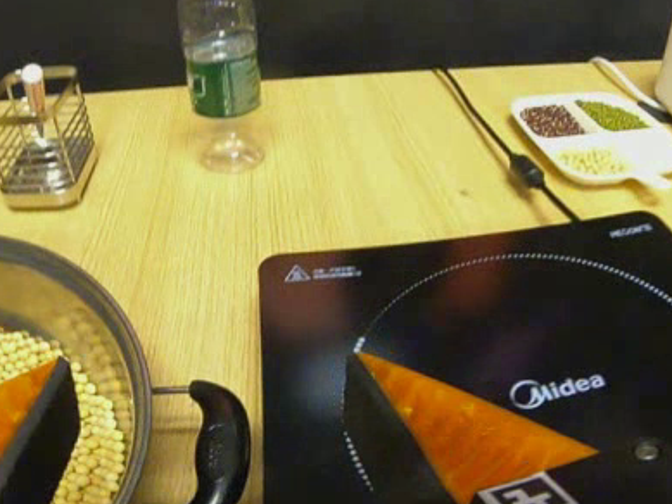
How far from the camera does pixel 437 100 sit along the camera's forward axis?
0.57 meters

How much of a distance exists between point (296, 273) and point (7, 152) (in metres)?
0.29

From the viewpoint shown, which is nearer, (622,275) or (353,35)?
(622,275)

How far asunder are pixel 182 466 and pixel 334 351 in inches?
4.06

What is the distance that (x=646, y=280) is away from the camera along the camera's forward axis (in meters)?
0.31

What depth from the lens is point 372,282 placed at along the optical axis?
0.32 metres

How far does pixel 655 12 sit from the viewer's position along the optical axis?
2.254ft

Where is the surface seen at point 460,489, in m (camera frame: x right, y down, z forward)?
(0.027, 0.055, 0.101)

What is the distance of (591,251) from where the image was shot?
0.33 metres

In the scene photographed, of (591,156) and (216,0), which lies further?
(591,156)

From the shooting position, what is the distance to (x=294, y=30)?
623 mm

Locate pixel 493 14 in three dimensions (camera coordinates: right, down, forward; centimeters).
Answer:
(22.2, -33.2, 64.5)

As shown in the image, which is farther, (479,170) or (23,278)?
(479,170)

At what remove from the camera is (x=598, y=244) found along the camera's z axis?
13.17 inches

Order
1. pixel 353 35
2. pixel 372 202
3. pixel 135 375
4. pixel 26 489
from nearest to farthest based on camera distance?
pixel 26 489
pixel 135 375
pixel 372 202
pixel 353 35

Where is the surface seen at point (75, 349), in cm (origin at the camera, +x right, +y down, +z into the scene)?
(-14.0, 6.8, 28.3)

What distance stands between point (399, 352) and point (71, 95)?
37.7 centimetres

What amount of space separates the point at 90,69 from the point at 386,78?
37.4cm

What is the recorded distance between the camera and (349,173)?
47.9 cm

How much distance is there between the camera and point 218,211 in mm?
437

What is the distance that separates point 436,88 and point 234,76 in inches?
10.91

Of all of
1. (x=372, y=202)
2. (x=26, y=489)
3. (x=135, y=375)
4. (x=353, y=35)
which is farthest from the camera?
(x=353, y=35)

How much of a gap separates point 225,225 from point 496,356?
24.1 centimetres
